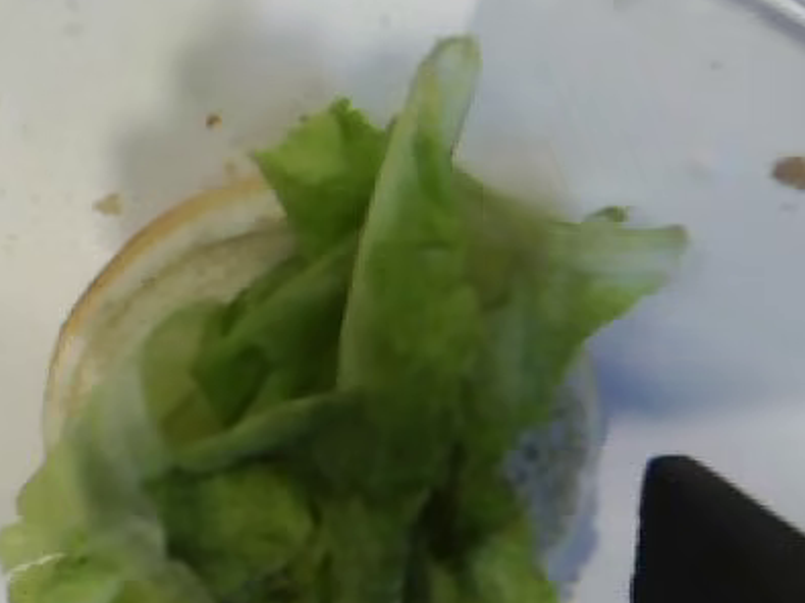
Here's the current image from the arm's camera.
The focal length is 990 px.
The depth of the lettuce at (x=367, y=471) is 5.1in.
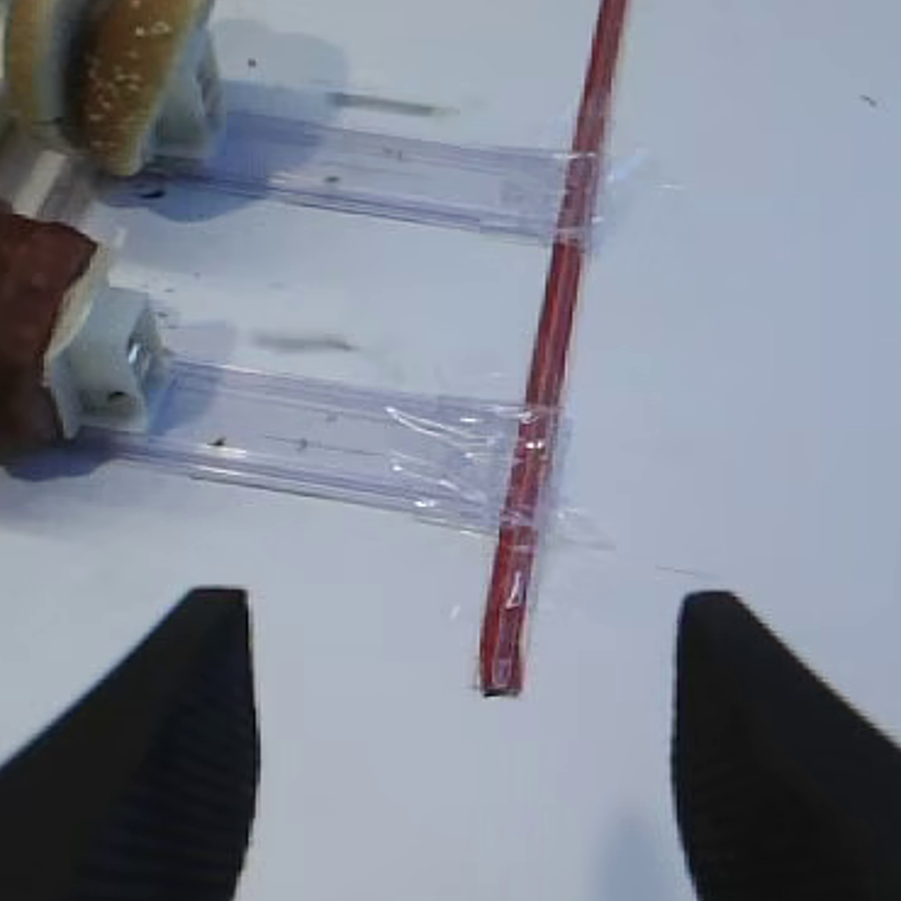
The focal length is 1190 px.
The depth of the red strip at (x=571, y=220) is 15.6in.
